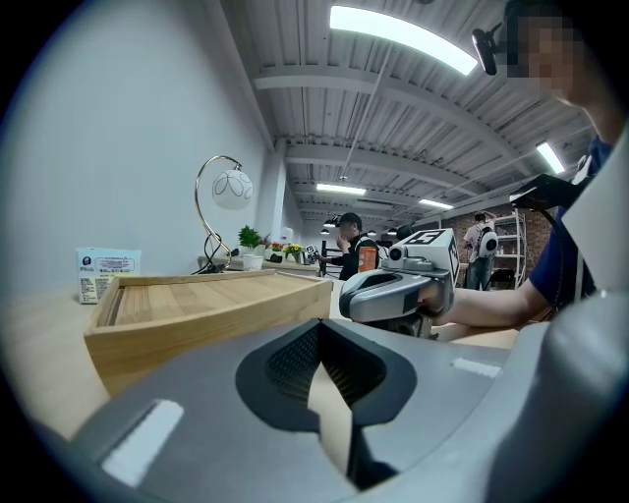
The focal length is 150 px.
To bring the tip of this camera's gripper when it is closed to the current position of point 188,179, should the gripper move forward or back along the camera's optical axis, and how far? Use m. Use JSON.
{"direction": "forward", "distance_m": 0.786}

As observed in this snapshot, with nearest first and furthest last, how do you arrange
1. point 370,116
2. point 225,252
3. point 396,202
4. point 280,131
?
point 225,252 → point 370,116 → point 280,131 → point 396,202

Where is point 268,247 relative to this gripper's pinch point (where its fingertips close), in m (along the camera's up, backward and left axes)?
(0.090, -1.665, 0.599)

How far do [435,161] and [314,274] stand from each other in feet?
12.289

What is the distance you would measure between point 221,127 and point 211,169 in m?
0.489

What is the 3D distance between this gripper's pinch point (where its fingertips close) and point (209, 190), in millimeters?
1621

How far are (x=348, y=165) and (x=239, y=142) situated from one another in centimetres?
214.5

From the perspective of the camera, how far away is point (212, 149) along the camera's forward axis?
1.088 meters

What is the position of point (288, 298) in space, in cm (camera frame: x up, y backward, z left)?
(-5.7, -17.0, 3.4)

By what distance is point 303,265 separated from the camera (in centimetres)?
114.4

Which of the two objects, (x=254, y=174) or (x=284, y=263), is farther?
(x=254, y=174)

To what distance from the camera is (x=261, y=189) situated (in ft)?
8.123

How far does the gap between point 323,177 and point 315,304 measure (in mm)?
4266

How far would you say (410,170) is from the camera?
267.0 cm

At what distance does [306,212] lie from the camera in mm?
4875

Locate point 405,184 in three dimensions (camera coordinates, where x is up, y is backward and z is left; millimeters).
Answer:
(1853, -3605, -2485)

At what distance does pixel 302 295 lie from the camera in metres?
0.202

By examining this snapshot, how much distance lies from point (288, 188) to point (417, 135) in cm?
337.7

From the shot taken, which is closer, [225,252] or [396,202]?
[225,252]

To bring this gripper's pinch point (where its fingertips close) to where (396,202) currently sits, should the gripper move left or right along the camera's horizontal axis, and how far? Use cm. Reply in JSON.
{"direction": "right", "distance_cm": 248.6}

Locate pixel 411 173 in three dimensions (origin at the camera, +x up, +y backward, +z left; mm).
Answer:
(1656, -2673, -2036)

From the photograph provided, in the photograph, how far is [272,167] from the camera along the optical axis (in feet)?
8.229

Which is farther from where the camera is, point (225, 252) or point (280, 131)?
point (280, 131)

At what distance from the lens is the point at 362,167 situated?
282.2 cm

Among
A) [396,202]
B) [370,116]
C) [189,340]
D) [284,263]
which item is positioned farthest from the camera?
[396,202]

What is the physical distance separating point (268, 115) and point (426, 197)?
4.766 metres

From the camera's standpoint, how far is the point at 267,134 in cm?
204.3
